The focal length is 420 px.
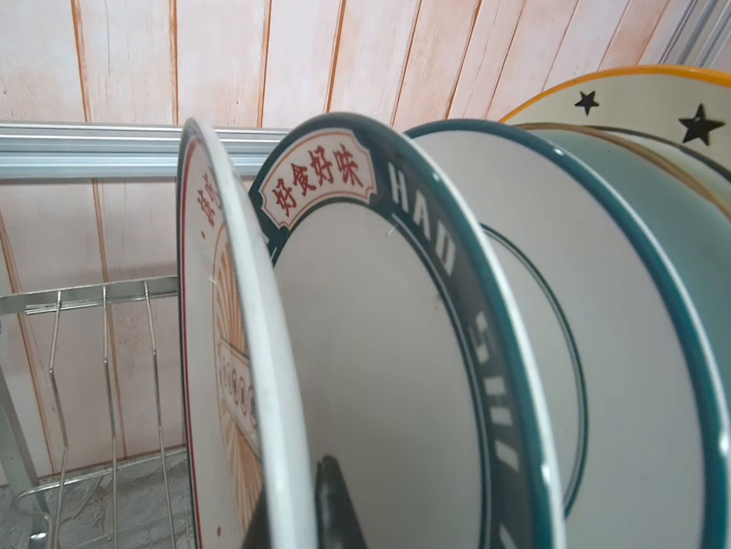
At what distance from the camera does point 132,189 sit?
0.336 metres

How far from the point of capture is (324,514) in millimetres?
78

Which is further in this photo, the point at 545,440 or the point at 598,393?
the point at 598,393

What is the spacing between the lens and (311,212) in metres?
0.164

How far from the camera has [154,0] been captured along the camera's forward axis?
0.277m

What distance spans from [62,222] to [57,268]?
4.5 cm

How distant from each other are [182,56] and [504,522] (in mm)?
348

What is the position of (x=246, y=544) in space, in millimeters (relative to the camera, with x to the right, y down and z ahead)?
(-21, 42, 70)

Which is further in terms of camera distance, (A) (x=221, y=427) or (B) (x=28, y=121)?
(B) (x=28, y=121)

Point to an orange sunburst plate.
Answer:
(231,331)

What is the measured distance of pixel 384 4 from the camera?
362mm

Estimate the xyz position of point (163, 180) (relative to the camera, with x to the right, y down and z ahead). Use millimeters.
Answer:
(-183, -79, 345)

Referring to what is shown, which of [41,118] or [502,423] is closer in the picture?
[502,423]

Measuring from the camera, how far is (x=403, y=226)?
0.384 ft

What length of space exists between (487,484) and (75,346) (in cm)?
44.0

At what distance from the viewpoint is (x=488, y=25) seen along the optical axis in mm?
423

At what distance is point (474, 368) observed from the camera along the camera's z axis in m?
0.095

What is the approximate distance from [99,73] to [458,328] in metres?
0.329
